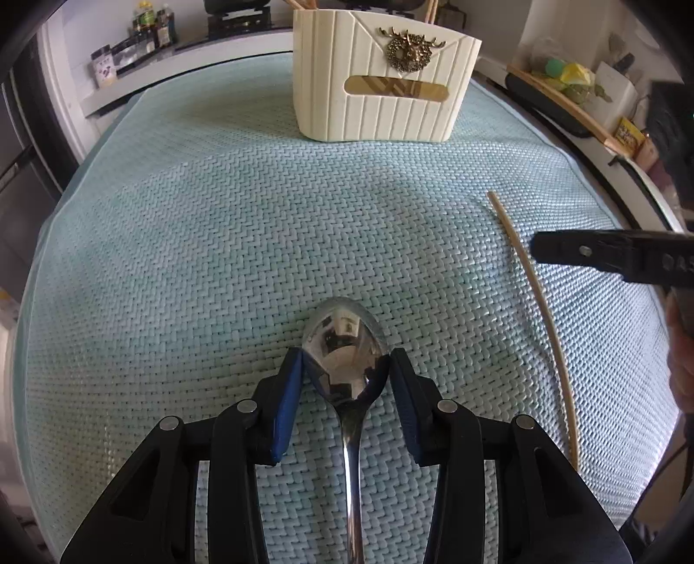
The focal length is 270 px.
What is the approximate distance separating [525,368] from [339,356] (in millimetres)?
116

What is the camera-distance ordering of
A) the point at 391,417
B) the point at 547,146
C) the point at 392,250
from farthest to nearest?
the point at 547,146 → the point at 392,250 → the point at 391,417

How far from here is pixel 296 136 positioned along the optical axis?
0.23 meters

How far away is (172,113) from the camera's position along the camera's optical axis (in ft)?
0.86

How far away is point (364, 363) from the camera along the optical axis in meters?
0.11

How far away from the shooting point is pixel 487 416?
0.12 metres

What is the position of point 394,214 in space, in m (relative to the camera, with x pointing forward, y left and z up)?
(0.182, -0.035, 0.051)

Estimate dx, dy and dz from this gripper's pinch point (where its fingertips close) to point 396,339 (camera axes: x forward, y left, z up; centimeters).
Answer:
(0.7, -2.7, 0.7)

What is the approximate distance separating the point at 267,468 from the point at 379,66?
0.28 metres

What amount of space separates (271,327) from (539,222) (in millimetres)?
246

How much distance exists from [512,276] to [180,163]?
11.74 inches

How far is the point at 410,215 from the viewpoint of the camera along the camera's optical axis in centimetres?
18.2

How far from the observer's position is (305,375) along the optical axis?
4.92 inches

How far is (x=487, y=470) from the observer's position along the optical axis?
0.10 m

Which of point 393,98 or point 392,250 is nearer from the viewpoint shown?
point 392,250

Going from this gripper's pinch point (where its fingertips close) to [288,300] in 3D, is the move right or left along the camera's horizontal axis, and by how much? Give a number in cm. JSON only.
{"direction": "left", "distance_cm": 3.1}

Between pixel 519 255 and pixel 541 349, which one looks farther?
pixel 519 255

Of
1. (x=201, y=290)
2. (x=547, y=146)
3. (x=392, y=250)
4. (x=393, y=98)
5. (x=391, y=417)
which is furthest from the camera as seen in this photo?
(x=547, y=146)

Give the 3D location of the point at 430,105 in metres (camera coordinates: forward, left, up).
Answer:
(0.197, -0.079, 0.168)

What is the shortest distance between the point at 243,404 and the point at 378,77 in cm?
23.7

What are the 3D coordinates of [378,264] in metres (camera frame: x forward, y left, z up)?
(0.161, -0.021, 0.014)

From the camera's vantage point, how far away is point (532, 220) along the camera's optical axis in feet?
0.66

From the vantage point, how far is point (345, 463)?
0.332 ft

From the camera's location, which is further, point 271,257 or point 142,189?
point 142,189

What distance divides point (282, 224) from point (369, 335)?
3.79 inches

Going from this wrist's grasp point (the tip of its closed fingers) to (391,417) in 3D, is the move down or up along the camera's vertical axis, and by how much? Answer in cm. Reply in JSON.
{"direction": "down", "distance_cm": 2.9}

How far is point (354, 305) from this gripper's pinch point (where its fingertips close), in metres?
0.03
